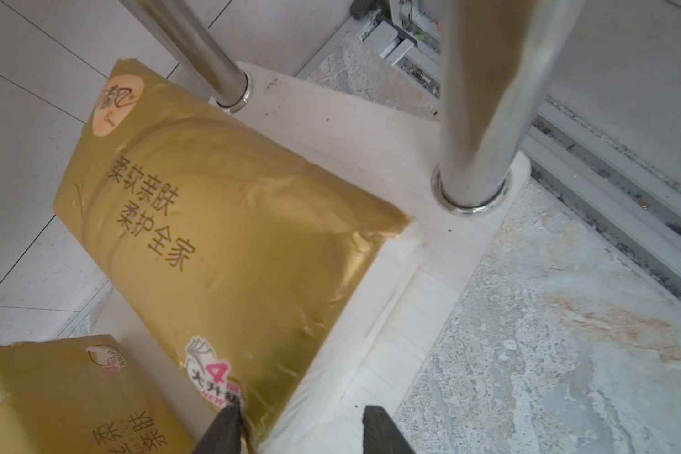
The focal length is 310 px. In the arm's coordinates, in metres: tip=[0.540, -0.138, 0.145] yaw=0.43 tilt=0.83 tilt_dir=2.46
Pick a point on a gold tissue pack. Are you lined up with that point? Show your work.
Gold tissue pack: at (208, 239)
Spot straight below the gripper: (303, 417)
Gap right in the picture ≈ -0.023 m
Gap up in the picture ≈ 0.050 m
Picture right, in the arm's axes = (cos(yaw), sin(yaw)) = (cos(0.43), sin(0.43)) = (0.909, 0.417)
Picture up, in the arm's axes = (-sin(yaw), cos(yaw)) = (-0.417, 0.909)
Move = gap right · picture right + gap up · picture up = -0.023 · (0.909, 0.417) + 0.050 · (-0.417, 0.909) = (-0.042, 0.036) m
Target = tip + move = (0.540, -0.138) + (-0.042, 0.036) = (0.498, -0.102) m
Distance to move = √((-0.042)² + 0.036²) = 0.055 m
Lined up (within 0.02 m)? 0.055 ≥ 0.02, so no
